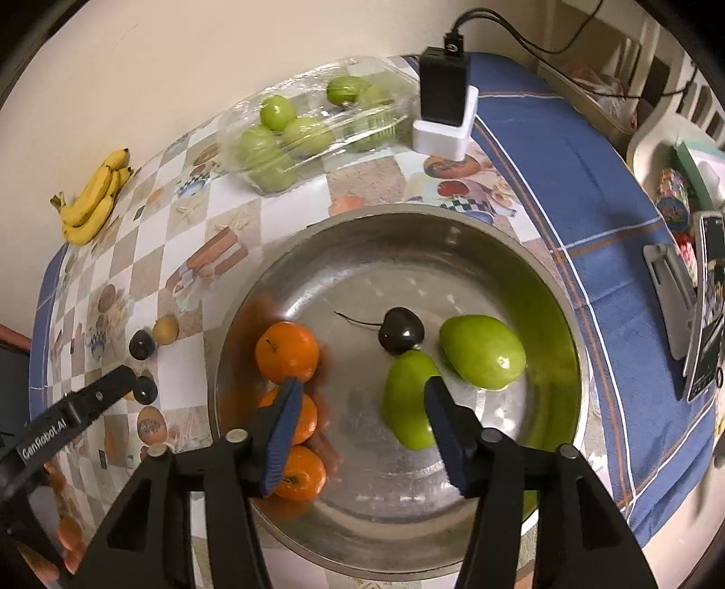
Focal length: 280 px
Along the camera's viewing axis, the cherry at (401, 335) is 16.2 cm out.
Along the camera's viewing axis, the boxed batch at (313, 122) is 21.7 cm out.
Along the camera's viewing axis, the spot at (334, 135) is 20.3 cm out.
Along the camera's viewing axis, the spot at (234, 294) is 21.6 cm out.
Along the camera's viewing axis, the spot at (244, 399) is 17.2 cm out.
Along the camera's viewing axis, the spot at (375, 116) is 19.6 cm out.
